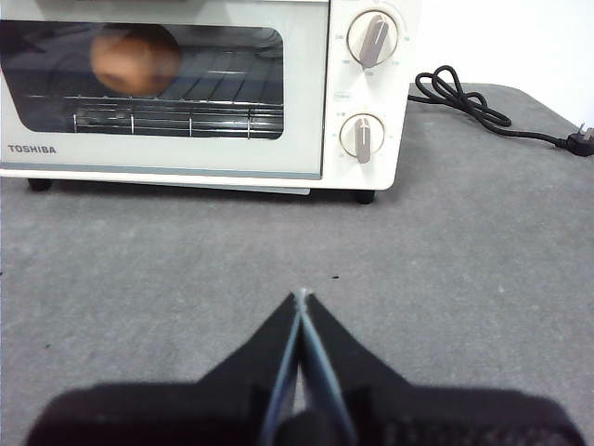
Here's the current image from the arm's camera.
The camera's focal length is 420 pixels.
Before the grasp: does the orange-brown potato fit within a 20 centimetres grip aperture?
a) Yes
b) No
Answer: a)
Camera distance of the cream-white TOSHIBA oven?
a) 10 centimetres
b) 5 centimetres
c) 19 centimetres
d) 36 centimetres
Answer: d)
